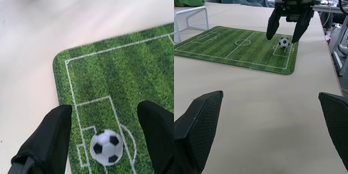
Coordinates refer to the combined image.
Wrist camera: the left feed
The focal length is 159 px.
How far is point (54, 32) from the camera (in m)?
0.194
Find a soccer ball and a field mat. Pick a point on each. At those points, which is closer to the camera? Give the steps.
Soccer ball: at (106, 147), depth ≈ 11.2 cm
Field mat: at (153, 72), depth ≈ 15.3 cm
Compare the depths: 11.2 < 15.3
Answer: soccer ball
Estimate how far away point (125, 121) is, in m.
0.137
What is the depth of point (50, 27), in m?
0.198
